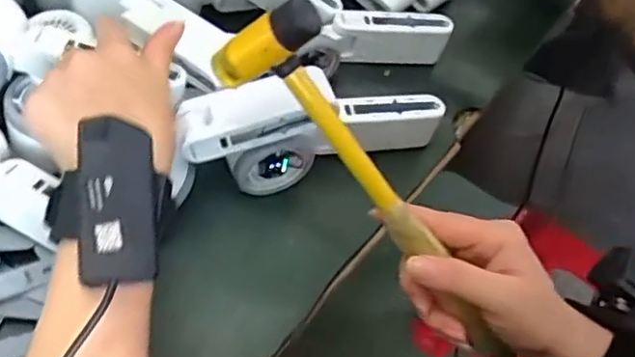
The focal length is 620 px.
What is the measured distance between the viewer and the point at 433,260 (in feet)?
1.19

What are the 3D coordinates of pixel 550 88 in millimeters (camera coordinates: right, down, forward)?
(257, -100, 697)

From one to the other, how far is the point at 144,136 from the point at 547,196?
50.6cm

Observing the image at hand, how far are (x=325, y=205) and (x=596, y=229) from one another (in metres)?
0.38

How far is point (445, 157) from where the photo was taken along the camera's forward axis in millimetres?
504

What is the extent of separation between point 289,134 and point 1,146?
0.616 feet

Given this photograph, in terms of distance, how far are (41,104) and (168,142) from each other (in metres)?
0.07

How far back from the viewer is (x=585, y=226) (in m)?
0.68

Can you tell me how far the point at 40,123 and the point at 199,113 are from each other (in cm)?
11.0

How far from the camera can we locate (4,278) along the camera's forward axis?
0.37m

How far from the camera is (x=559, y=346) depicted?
0.37m

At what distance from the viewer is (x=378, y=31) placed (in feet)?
1.67

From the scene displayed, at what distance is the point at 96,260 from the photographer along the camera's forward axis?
250 millimetres

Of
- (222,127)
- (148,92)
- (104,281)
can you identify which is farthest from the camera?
(222,127)

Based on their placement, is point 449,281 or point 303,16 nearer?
point 303,16

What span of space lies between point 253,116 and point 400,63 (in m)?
0.20

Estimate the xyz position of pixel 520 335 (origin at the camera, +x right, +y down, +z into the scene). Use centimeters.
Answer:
(11.6, 9.0, 36.6)

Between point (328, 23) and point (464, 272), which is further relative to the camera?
point (328, 23)

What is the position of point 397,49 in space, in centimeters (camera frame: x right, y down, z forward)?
(6.8, -11.0, 52.7)

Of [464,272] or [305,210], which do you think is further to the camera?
[305,210]

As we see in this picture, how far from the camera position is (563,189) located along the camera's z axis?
661 millimetres

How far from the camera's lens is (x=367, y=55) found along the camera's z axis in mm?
528

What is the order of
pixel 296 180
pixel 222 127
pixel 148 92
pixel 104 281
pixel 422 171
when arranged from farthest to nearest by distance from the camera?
pixel 422 171 → pixel 296 180 → pixel 222 127 → pixel 148 92 → pixel 104 281
